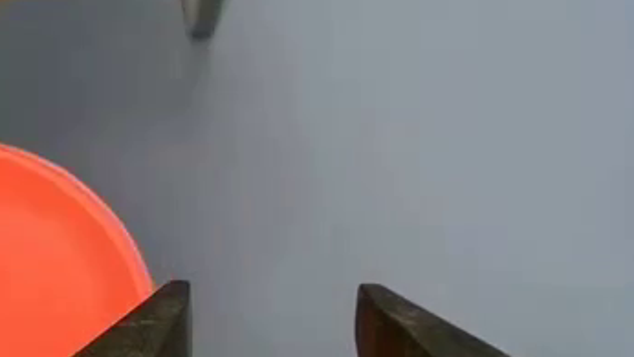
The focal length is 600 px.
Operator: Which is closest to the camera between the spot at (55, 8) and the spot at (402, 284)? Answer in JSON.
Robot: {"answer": "spot at (55, 8)"}
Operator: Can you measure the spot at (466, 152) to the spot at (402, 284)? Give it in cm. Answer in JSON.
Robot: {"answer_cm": 7.7}
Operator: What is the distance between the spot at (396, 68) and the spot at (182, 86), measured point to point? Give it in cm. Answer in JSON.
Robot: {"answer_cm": 11.1}
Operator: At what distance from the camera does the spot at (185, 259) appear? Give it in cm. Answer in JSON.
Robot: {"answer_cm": 29.8}
